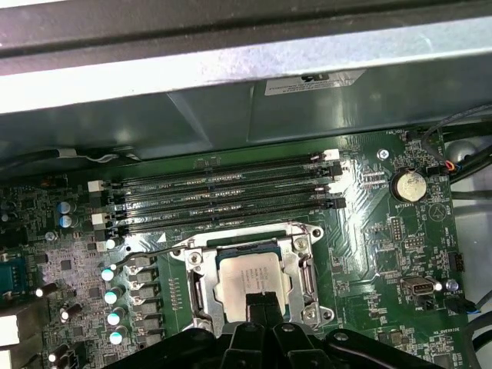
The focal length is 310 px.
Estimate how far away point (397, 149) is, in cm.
20.7
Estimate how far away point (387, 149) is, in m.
0.21
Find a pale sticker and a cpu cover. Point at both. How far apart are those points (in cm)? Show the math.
Pale sticker: at (315, 81), depth ≈ 9.7 cm
Cpu cover: at (197, 284), depth ≈ 19.8 cm
Gap in the image plane ≈ 11.0 cm
Depth gap = 19.8 − 9.7 = 10.1 cm
Straight-line distance = √(gap in the image plane² + depth gap²) = √(11.0² + 10.1²) = 14.9 cm
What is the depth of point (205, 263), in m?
0.20
